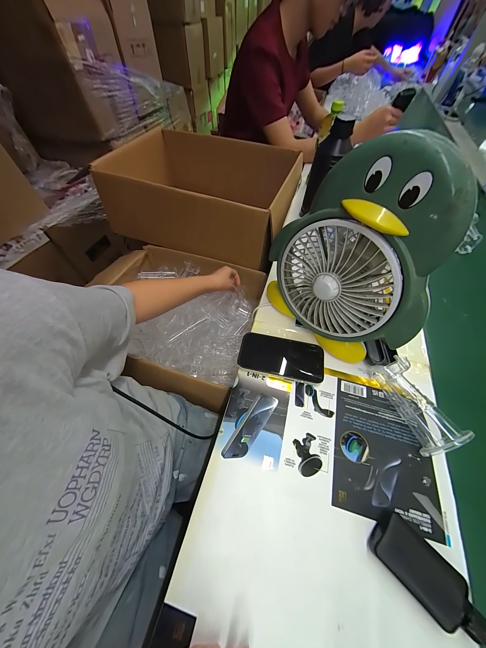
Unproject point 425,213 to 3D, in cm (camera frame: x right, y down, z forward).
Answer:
(18.5, -11.1, 22.0)

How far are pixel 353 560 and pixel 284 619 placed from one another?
10.0 centimetres

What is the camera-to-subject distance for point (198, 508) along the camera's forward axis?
278mm

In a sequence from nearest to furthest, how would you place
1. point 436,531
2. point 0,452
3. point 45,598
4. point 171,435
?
1. point 0,452
2. point 45,598
3. point 436,531
4. point 171,435

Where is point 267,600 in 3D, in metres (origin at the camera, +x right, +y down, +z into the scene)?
(0.029, 0.319, 0.241)

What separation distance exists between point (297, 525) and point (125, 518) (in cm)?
22.3

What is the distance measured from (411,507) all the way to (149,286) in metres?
0.555

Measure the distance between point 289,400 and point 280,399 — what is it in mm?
15

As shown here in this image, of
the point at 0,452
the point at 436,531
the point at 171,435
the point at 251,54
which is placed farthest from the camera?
the point at 251,54

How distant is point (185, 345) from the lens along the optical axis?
61.7cm

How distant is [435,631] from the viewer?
224 millimetres

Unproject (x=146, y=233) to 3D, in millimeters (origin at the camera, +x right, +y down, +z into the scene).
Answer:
(-356, -332, 789)

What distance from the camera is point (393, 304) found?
11.14 inches

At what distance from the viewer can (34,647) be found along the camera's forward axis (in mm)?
168

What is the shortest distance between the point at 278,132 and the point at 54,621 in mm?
1214

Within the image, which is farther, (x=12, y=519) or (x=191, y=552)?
(x=191, y=552)

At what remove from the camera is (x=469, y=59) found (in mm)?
1076

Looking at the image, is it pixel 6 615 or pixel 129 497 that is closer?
pixel 6 615

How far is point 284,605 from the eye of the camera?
240 mm

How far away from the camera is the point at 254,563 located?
0.842 feet

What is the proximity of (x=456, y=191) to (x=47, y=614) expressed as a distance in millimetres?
519

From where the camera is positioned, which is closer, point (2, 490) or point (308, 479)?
point (2, 490)

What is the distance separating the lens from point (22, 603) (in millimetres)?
166
